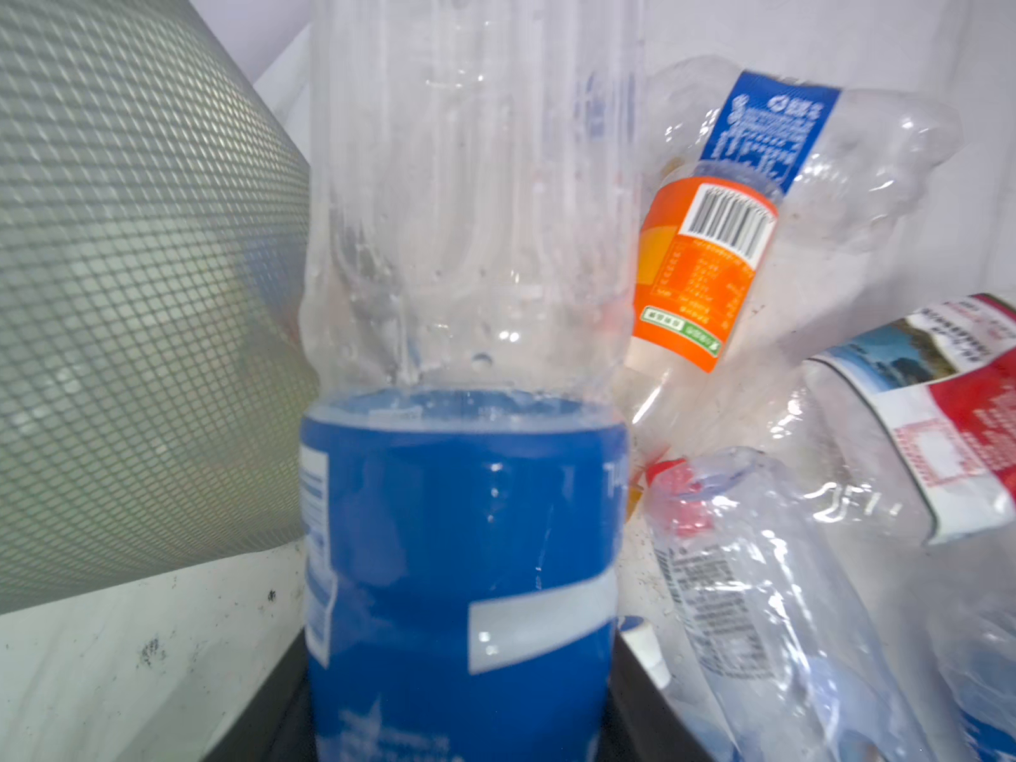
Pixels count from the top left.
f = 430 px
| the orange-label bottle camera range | 19 cm |
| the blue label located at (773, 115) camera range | 19 cm |
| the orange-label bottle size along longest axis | 8 cm |
